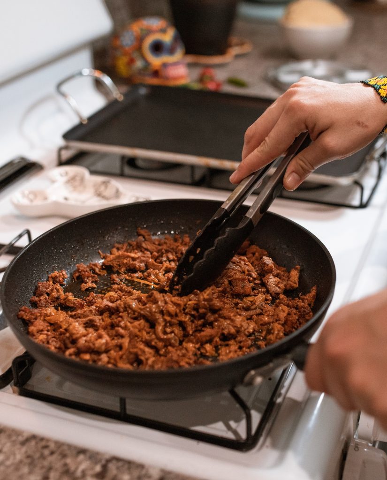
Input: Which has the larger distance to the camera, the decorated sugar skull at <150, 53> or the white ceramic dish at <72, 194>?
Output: The decorated sugar skull.
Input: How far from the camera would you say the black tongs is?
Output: 28.2 inches.
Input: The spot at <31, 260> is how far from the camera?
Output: 30.2 inches.
